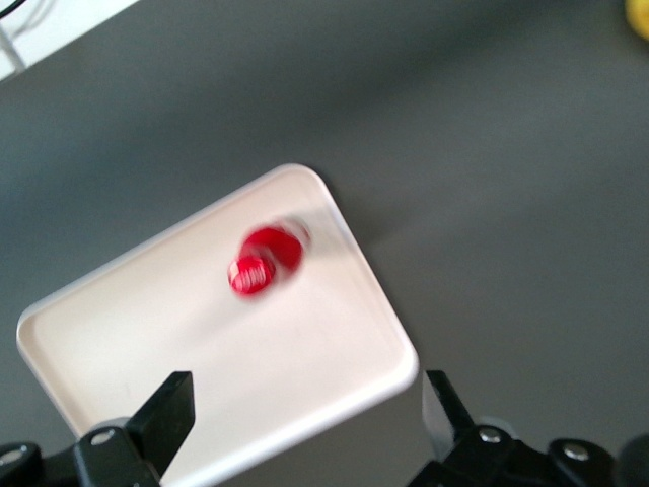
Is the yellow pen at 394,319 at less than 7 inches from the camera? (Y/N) can't see any yellow pen
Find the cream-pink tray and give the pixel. 153,345
